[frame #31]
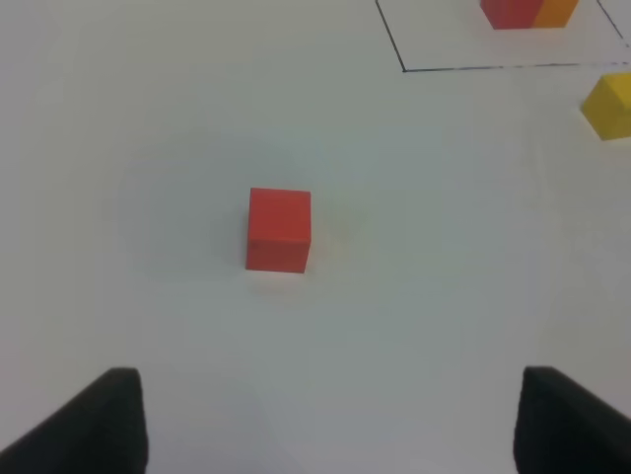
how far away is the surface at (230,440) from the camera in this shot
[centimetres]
about 33.7 cm
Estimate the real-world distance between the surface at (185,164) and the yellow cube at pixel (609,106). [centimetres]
about 35.7 cm
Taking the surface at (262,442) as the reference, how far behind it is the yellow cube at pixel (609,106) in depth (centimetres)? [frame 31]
about 17.4 cm
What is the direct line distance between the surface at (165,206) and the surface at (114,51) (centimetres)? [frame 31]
about 16.6 cm
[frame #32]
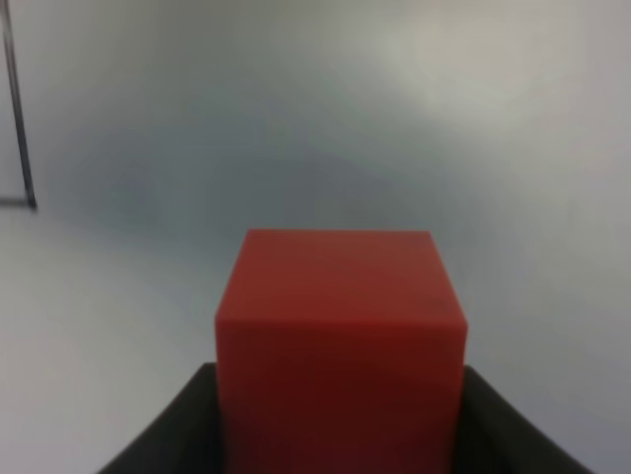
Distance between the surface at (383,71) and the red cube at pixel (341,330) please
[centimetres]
about 11.4 cm
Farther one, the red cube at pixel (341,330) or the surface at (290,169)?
the surface at (290,169)
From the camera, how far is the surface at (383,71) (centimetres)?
about 18.9 cm
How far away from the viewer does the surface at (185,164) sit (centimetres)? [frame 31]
about 44.4 cm
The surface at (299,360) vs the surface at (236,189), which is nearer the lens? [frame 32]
the surface at (299,360)
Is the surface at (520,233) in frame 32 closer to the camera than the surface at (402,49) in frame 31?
yes
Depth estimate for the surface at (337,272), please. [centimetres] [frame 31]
about 40.9 cm
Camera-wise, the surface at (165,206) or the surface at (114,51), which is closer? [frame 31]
the surface at (165,206)
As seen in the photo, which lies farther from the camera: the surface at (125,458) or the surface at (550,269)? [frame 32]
the surface at (550,269)
